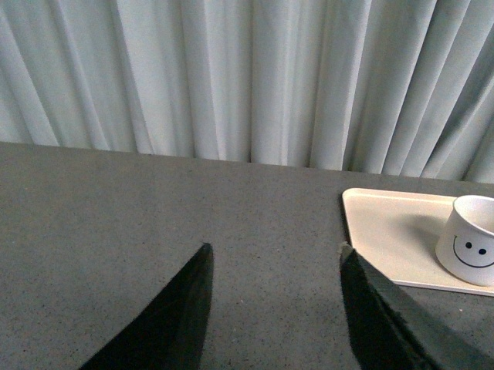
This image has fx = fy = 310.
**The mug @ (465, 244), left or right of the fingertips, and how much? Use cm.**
27.1 centimeters right.

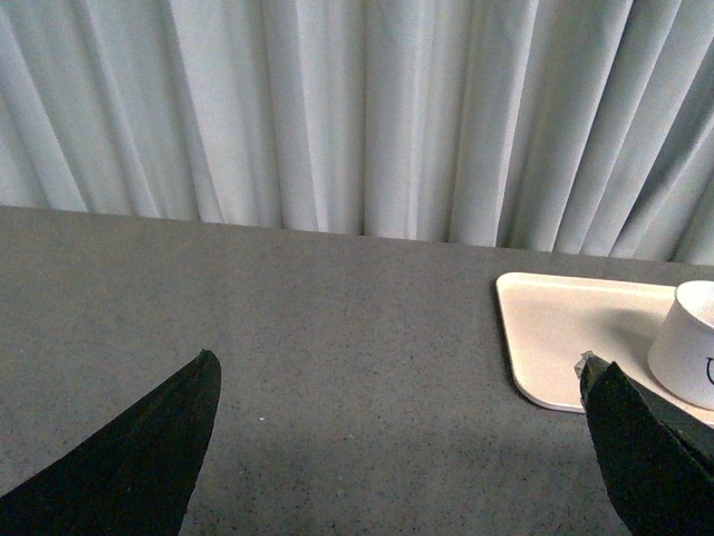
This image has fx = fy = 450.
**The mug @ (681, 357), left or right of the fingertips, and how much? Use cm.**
27.6 centimeters right.

